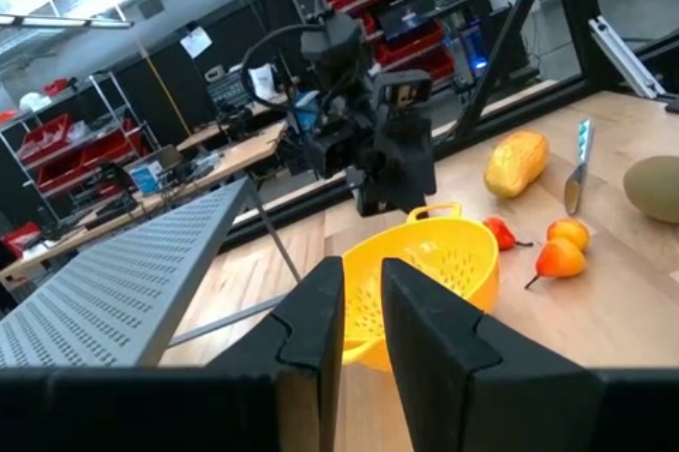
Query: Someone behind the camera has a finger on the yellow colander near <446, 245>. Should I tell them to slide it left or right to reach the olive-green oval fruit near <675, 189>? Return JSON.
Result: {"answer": "right"}
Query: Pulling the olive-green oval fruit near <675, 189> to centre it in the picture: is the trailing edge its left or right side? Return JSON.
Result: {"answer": "right"}
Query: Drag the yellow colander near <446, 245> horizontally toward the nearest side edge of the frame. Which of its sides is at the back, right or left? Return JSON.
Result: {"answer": "left"}
